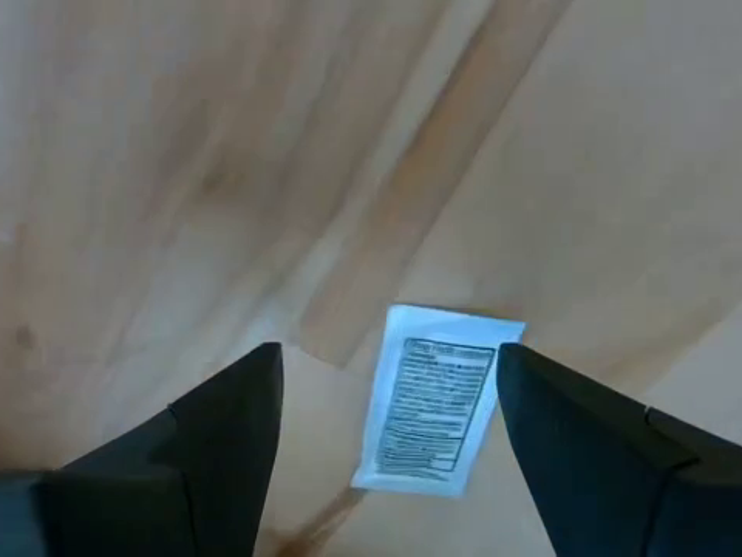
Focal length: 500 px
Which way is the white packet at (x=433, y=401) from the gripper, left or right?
right

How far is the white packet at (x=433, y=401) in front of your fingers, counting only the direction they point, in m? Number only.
0.018

